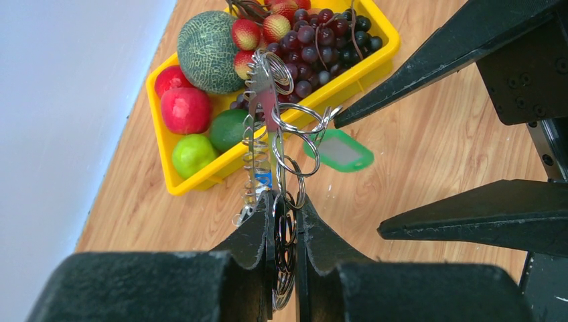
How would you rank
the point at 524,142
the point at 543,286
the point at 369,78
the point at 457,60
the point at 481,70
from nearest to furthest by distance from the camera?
the point at 457,60 → the point at 481,70 → the point at 543,286 → the point at 524,142 → the point at 369,78

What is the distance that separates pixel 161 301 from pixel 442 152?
35.1cm

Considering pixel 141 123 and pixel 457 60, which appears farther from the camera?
pixel 141 123

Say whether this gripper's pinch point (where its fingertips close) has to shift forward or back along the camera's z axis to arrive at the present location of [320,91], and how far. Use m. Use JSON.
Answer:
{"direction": "forward", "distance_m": 0.197}

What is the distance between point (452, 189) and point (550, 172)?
185 millimetres

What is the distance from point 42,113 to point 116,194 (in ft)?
0.633

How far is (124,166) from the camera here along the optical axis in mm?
593

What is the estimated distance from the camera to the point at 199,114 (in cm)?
43.0

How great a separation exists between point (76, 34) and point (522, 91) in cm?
67.7

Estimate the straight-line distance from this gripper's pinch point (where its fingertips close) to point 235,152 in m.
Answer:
0.248

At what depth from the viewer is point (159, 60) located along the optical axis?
2.076ft

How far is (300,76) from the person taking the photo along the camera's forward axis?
34.4 cm

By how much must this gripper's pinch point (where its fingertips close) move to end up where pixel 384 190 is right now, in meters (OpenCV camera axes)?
(0.116, 0.015, 0.197)

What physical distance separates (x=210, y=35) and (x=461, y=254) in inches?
15.61

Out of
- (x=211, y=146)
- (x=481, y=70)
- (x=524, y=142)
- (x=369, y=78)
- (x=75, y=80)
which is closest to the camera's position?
(x=481, y=70)

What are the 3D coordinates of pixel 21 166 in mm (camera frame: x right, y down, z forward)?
(-484, 5, 517)

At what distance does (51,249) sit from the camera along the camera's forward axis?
588mm

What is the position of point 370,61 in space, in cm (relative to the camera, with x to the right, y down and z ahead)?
(9.2, -11.5, 32.6)

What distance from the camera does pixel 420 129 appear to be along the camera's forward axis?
0.344m

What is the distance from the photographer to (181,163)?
0.418 metres

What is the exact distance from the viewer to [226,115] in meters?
0.407

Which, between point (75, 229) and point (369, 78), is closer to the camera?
point (369, 78)

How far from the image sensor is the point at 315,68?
356 mm

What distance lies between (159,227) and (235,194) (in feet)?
0.550

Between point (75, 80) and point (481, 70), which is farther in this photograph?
point (75, 80)

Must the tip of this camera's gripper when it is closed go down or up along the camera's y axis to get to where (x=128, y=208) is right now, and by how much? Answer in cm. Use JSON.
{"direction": "down", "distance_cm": 6.9}

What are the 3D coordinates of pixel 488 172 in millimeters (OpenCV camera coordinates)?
(210, 9, 302)
